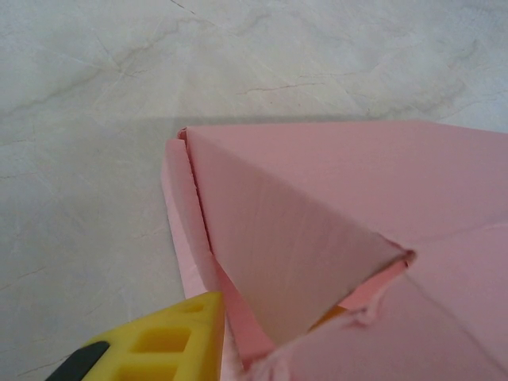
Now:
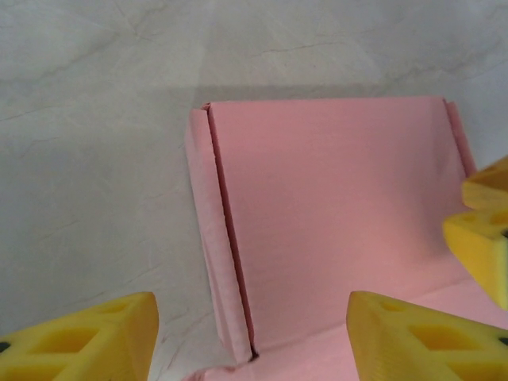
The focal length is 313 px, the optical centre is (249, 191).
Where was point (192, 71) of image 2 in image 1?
[177, 107]
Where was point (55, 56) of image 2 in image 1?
[31, 90]
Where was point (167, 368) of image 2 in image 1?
out of view
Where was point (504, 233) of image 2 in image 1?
moved
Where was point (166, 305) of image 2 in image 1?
hidden
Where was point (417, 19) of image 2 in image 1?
[390, 65]
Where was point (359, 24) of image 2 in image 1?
[338, 67]
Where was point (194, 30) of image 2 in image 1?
[179, 69]
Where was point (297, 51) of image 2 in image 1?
[281, 91]
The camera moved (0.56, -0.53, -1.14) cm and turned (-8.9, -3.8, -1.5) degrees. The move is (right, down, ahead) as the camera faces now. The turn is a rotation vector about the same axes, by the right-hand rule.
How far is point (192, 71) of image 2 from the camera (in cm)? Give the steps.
Match in image 1: (177, 107)
Lens distortion: small
With the camera's turn undone = (177, 107) rotated by (8.9, 3.8, 1.5) degrees = (198, 52)
Shift in y = 52 - 71 = -19 px
Pixels from centre = 52 - 191 = -139 px
Depth = (focal length × move down - pixels from centre × move ahead) / shift = (313 × (-0.53) - (-139) × (-1.14)) / (-19) = (-165.89 - 158.46) / (-19) = -324.35 / (-19) = 17.1 cm
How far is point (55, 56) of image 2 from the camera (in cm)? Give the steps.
Match in image 1: (31, 90)
Lens distortion: small
With the camera's turn undone = (31, 90) rotated by (8.9, 3.8, 1.5) degrees = (51, 33)
Shift in y = 33 - 56 = -23 px
Pixels from centre = 33 - 191 = -158 px
Depth = (focal length × move down - pixels from centre × move ahead) / shift = (313 × (-0.53) - (-158) × (-1.14)) / (-23) = (-165.89 - 180.12) / (-23) = -346.01 / (-23) = 15.0 cm
